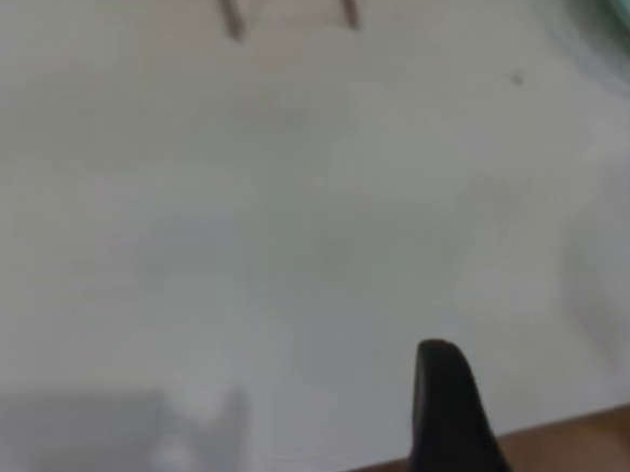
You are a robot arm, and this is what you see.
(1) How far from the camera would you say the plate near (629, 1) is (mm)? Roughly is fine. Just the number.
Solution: 507
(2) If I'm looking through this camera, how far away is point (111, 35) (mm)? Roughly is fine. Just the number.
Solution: 411
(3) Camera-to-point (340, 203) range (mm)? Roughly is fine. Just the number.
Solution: 426
